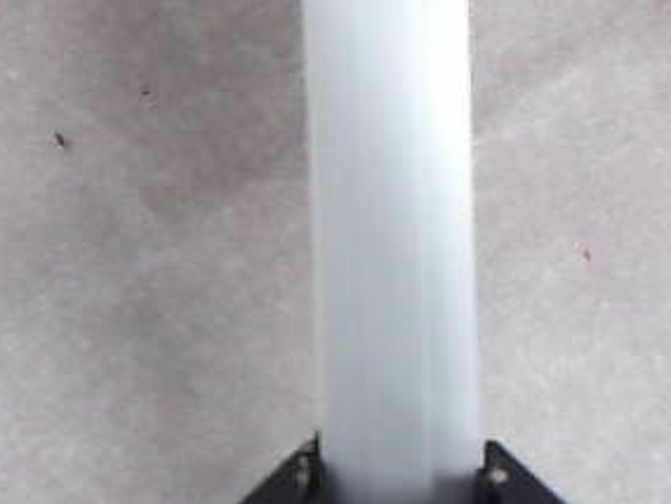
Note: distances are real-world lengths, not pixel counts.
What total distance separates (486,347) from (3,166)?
0.152 metres

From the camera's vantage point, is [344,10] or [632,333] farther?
[632,333]

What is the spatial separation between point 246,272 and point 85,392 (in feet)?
0.186

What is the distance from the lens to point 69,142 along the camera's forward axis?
1.060ft

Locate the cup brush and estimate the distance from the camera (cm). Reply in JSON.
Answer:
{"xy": [389, 168], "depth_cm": 11.3}

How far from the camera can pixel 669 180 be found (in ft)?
1.026

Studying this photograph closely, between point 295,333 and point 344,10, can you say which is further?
point 295,333

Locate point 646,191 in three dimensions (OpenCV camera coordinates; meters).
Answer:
(0.092, -0.018, 0.312)

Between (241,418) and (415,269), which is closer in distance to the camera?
(415,269)

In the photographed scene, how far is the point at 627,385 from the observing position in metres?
0.304

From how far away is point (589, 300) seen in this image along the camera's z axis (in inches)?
12.13

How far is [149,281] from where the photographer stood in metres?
0.315

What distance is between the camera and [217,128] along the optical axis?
0.322 meters

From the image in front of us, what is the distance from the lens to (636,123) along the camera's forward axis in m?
0.316

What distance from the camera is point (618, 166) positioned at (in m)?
0.314

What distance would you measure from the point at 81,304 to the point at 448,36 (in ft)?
0.733

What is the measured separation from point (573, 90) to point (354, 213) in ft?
0.723

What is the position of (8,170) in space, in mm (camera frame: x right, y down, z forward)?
(-96, -24, 323)
